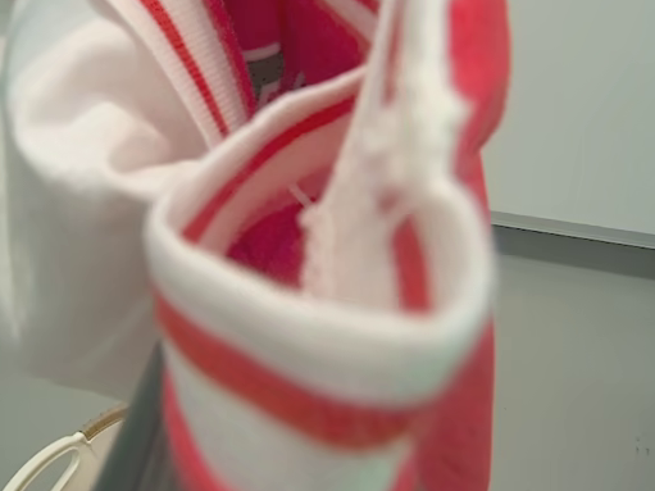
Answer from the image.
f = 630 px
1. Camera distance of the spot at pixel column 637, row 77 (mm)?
682mm, roughly.
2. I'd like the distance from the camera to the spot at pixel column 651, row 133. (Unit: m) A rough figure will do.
Around 0.71m.
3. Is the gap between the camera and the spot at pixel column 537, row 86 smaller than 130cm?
yes
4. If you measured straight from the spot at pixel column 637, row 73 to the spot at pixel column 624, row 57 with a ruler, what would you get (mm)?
About 22mm.
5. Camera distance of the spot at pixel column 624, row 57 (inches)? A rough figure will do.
The spot at pixel column 624, row 57 sits about 27in away.
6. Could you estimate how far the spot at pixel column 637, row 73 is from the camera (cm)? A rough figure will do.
I'd say 68cm.
